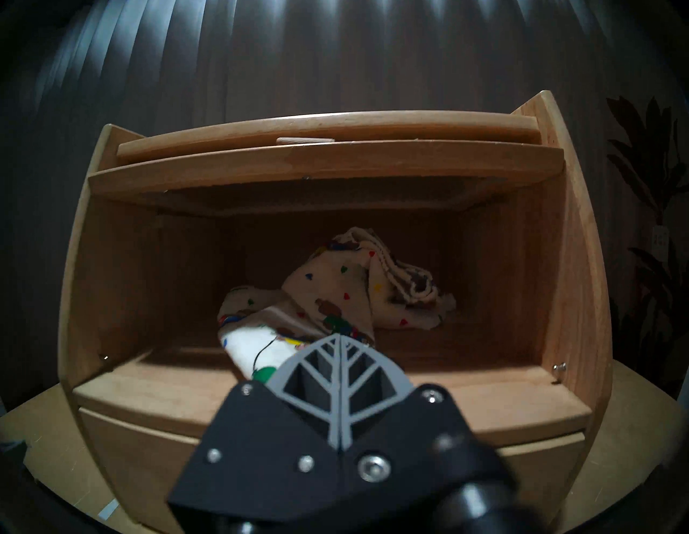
1. What's the spatial distance between the spot at pixel [283, 225] and the spot at pixel [132, 389]? Report lengths in centimeters.
36.2 cm.
2. I'd like to know how much farther the spot at pixel [130, 201] is than the spot at pixel [220, 169] from where the camera is. Report lengths in centimeters.
4.9 cm.
3. What's the camera's distance to the spot at pixel [283, 225]? Report lengths in centimeters.
48.9 cm.
4. quick q: the spot at pixel [132, 389] under 30 cm from the cam?
Yes.
5. Please compute the straight-line distance between the spot at pixel [412, 127] and the spot at pixel [220, 169]. Report lengths in centimeters.
14.6 cm.
